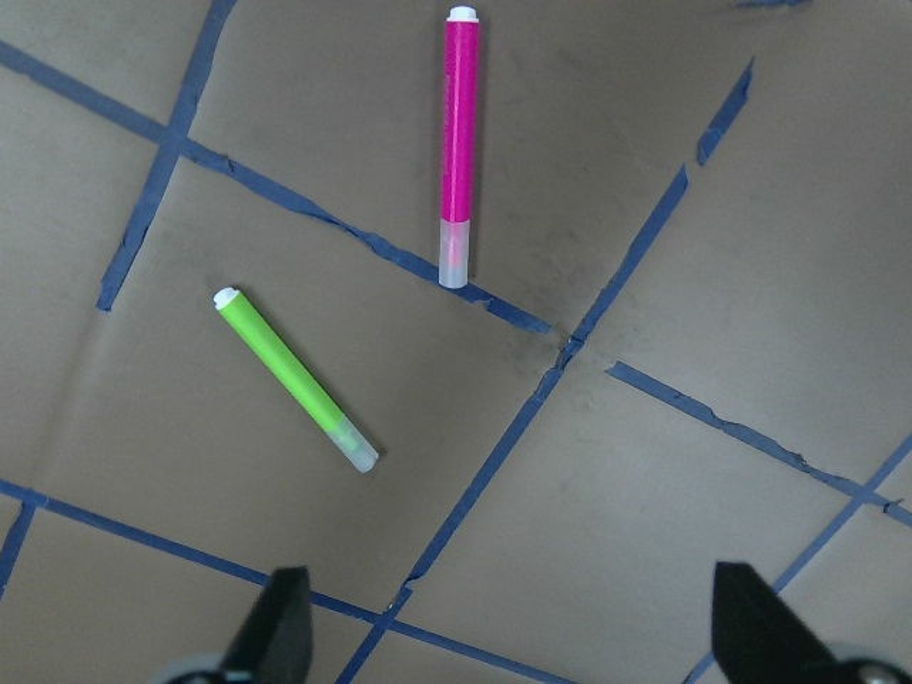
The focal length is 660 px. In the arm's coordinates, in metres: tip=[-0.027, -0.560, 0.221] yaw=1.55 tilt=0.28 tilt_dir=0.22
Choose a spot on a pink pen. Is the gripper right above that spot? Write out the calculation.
Pink pen: pixel (460, 53)
Spot straight below the gripper: (452, 306)
Offset right in the image ≈ 0.004 m
Offset up in the image ≈ 0.129 m
Image right, in the arm's axes = (cos(yaw), sin(yaw)) = (cos(1.55), sin(1.55)) = (0.021, 1.000)
Image up, in the arm's axes = (-sin(yaw), cos(yaw)) = (-1.000, 0.021)
Move = offset right * image right + offset up * image up = 0.004 * (0.021, 1.000) + 0.129 * (-1.000, 0.021) = (-0.129, 0.007) m
Target = tip + move = (-0.027, -0.560) + (-0.129, 0.007) = (-0.156, -0.553) m
Distance to move = sqrt((-0.129)^2 + 0.007^2) = 0.129 m
Lined up (within 0.02 m)? 0.129 >= 0.02, so no
